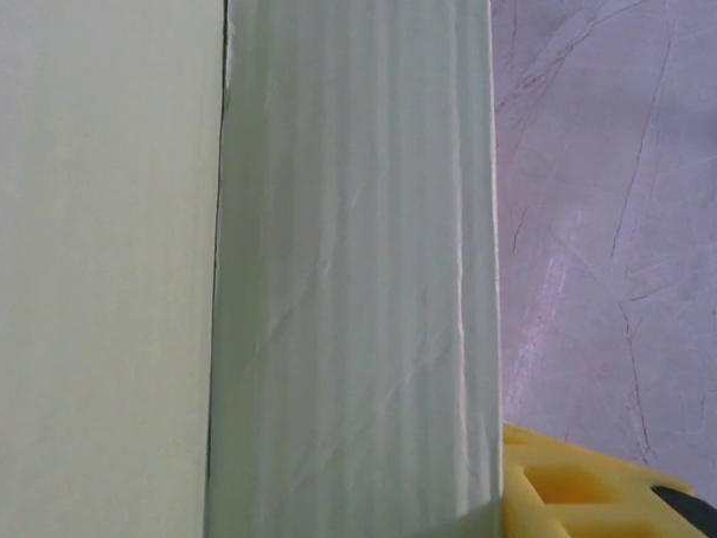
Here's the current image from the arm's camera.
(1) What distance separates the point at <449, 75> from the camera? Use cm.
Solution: 6.5 cm.
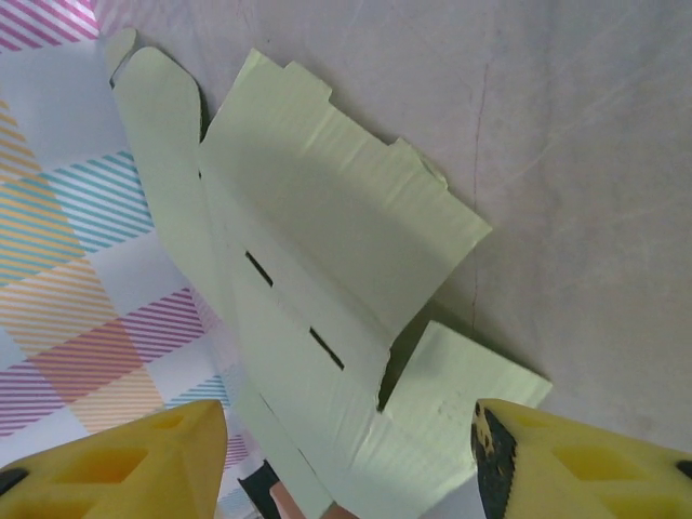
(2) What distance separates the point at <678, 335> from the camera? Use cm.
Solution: 7.8 cm.
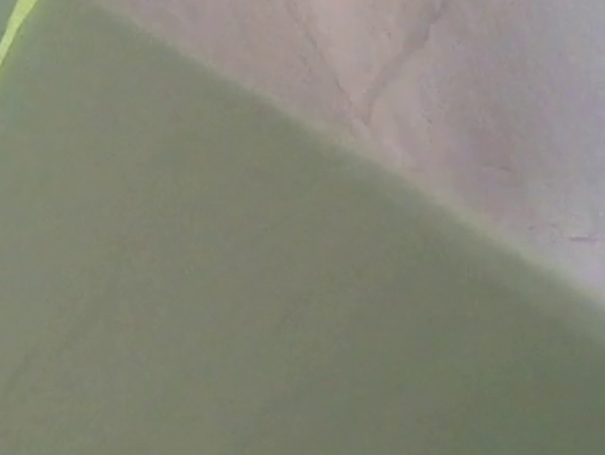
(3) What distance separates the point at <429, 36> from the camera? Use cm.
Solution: 22.4 cm.
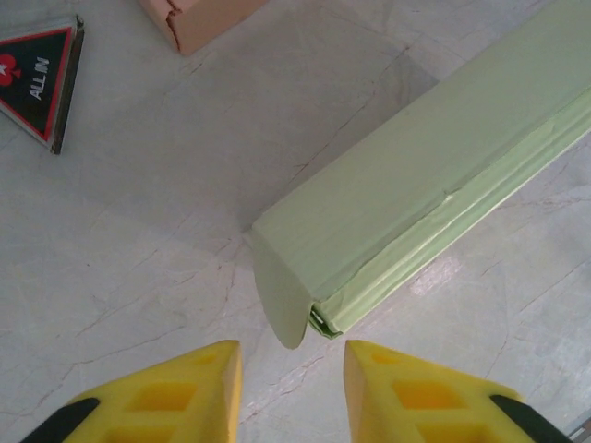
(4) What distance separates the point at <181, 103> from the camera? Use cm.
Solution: 19.7 cm.
